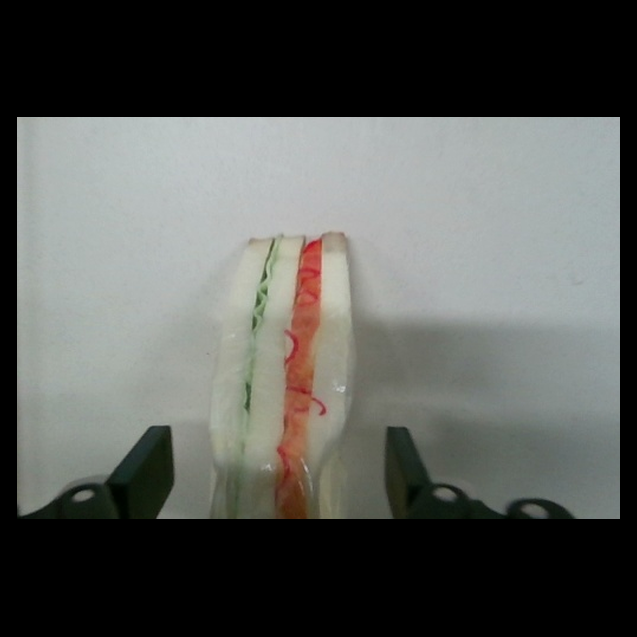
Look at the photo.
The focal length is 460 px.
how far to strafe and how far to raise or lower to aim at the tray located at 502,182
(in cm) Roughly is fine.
10 cm to the right and 9 cm up
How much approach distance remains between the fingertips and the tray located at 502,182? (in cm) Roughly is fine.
approximately 6 cm
